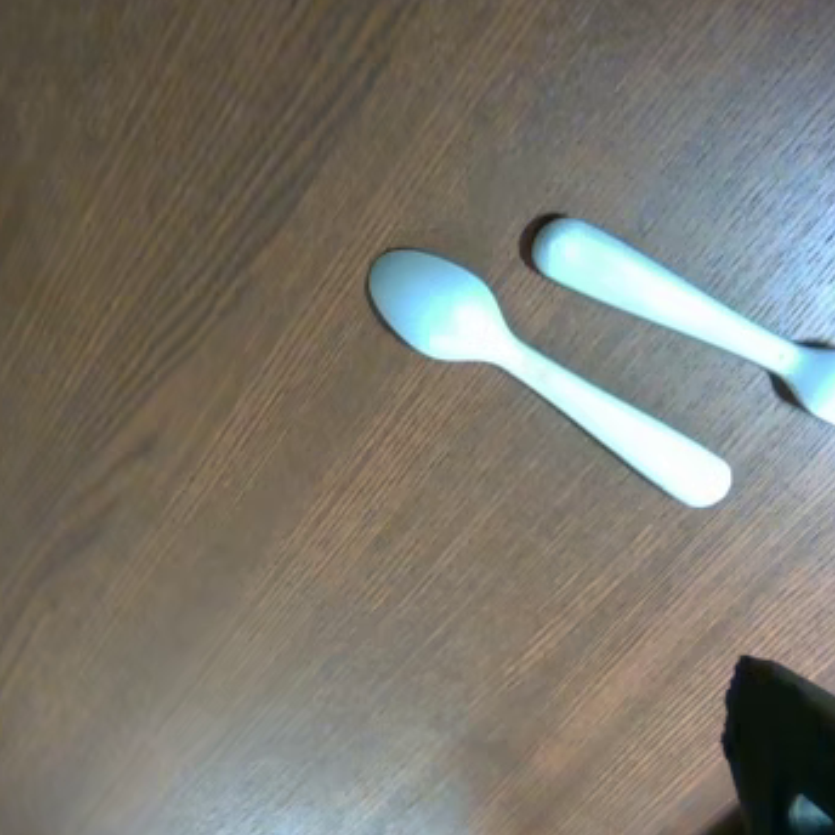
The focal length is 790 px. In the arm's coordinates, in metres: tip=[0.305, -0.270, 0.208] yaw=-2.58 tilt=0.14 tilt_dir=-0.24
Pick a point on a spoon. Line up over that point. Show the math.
Spoon: at (435, 299)
Where the gripper would land: (365, 328)
Gap right in the image ~ 0.025 m
Gap up in the image ~ 0.013 m
Image right, in the arm's axes = (cos(yaw), sin(yaw)) = (cos(-2.58), sin(-2.58)) = (-0.846, -0.533)
Image up, in the arm's axes = (-sin(yaw), cos(yaw)) = (0.533, -0.846)
Move = gap right * image right + gap up * image up = 0.025 * (-0.846, -0.533) + 0.013 * (0.533, -0.846) = (-0.014, -0.024) m
Target = tip + move = (0.305, -0.270) + (-0.014, -0.024) = (0.291, -0.294) m
Length of the move = sqrt((-0.014)**2 + (-0.024)**2) = 0.028 m
Lined up already (within 0.02 m)? 0.028 >= 0.02, so no
